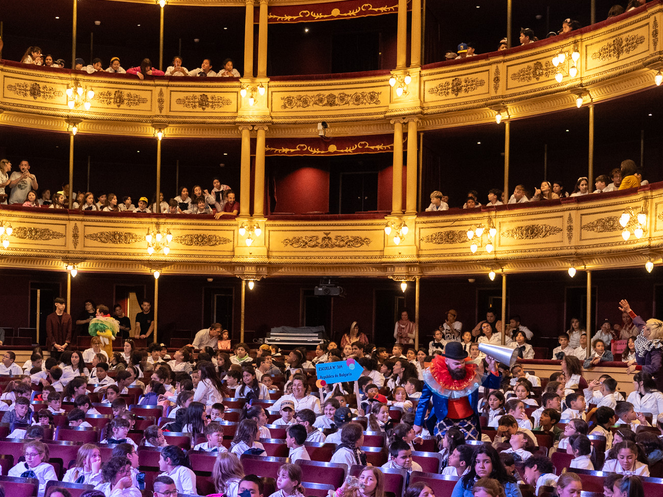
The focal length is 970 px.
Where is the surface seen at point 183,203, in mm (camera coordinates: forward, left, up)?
(23326, 3584, 1101)

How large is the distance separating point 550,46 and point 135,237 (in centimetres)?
976

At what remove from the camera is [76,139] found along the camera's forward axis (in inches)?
934

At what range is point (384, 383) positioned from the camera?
15948mm

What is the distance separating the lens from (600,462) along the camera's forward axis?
943 cm

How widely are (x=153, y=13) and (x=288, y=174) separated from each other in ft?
17.3

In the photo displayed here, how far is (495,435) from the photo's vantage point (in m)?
10.2

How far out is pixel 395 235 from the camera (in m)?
22.1

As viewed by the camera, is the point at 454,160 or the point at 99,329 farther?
the point at 454,160

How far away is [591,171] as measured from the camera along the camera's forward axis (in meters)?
20.3

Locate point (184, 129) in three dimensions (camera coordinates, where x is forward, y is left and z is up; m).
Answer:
(22.96, 3.49, 2.80)

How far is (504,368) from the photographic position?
49.6 ft

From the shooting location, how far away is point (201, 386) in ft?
44.1

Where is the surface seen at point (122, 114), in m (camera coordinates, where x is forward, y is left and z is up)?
(22.55, 4.89, 3.14)

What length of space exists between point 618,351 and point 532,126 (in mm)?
6386

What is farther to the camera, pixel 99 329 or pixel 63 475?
pixel 99 329

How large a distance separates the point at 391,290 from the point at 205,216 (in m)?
5.08

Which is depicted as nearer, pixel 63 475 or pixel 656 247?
pixel 63 475

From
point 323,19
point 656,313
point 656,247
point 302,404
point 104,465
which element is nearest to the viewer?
point 104,465

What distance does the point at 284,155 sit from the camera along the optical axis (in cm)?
2537

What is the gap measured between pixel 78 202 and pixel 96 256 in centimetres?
204

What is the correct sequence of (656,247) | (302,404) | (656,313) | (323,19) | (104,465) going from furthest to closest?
(323,19), (656,313), (656,247), (302,404), (104,465)

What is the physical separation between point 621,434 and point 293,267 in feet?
43.6
